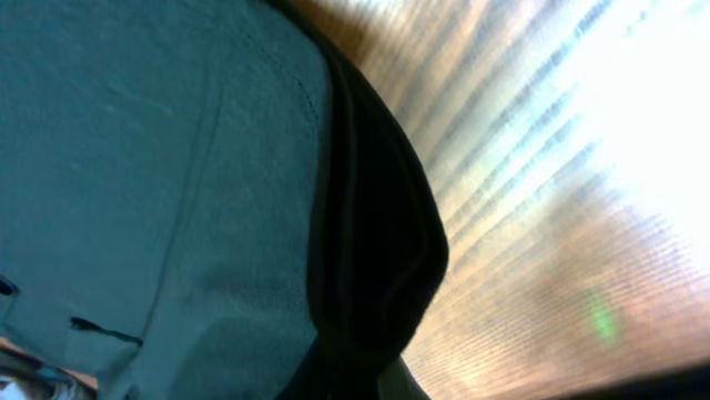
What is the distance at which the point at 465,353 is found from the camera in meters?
0.23

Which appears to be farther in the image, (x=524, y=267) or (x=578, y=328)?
(x=578, y=328)

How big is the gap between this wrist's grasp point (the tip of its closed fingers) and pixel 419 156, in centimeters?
7.4

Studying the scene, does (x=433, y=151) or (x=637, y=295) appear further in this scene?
(x=637, y=295)

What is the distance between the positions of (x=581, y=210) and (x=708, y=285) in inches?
2.63

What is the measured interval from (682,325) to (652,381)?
3.7 centimetres

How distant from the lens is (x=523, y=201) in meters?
0.14

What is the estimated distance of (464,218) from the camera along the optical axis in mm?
157

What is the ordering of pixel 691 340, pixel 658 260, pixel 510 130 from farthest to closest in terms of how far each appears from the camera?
1. pixel 691 340
2. pixel 658 260
3. pixel 510 130

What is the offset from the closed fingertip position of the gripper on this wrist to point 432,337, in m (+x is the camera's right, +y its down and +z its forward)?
(0.052, 0.054, 0.136)

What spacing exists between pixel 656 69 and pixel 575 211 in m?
0.06

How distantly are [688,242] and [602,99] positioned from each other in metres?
0.07

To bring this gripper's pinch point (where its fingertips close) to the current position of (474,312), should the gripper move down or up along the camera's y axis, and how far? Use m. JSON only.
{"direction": "down", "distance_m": 0.030}

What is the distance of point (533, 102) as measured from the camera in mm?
117

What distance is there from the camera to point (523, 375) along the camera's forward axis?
23.5 centimetres

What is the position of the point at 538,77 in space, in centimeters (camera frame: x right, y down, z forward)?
(5.8, -3.8, 11.1)

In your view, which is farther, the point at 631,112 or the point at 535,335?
the point at 535,335

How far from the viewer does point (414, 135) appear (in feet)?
0.45

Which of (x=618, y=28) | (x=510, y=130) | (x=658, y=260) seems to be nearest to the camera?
(x=618, y=28)

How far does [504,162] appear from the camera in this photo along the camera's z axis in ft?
0.44

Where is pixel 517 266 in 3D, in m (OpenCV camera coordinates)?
(0.078, 0.032, 0.169)

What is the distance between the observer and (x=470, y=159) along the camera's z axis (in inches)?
5.38

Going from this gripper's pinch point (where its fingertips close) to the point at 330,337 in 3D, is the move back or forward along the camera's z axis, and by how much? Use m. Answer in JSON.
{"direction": "back", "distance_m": 0.019}

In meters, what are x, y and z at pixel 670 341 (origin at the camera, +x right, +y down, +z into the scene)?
(0.159, 0.071, 0.178)

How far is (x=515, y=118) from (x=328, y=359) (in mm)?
99

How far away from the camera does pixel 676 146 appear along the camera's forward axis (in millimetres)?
115

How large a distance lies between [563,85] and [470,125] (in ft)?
0.10
